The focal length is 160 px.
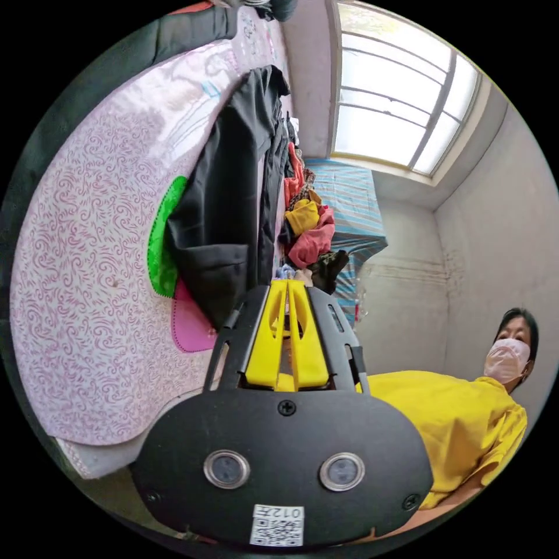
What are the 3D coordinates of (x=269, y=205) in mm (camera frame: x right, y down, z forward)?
(-50, -274, 545)

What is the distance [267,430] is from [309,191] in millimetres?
1263

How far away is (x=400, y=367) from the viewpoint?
1.908 m

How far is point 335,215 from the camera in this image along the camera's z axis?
1.657 metres

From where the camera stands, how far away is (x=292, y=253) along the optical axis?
100.8 cm

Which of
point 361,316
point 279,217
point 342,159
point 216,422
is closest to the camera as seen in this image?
point 216,422

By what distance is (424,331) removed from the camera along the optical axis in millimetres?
1963

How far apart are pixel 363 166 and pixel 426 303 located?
7.748 feet

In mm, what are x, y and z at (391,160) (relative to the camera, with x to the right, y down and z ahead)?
(1807, -2046, 1908)

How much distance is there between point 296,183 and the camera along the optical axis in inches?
41.51

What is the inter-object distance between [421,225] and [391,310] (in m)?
1.877

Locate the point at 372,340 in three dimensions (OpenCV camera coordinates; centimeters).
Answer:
(126.5, 81.3, 205.0)

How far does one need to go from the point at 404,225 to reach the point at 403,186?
27.92 inches

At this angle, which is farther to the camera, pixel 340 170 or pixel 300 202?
pixel 340 170

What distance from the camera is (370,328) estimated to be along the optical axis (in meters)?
2.087

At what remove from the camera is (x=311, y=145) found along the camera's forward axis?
5.996ft

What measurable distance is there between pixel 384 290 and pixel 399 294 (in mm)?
284

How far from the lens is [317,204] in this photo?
1089 mm

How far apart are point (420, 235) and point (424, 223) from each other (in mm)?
382

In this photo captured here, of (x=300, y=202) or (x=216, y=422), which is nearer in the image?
(x=216, y=422)

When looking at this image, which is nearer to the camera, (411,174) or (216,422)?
(216,422)

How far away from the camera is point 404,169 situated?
196.3 cm

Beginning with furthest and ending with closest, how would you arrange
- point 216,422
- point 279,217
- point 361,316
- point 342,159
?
point 342,159, point 361,316, point 279,217, point 216,422
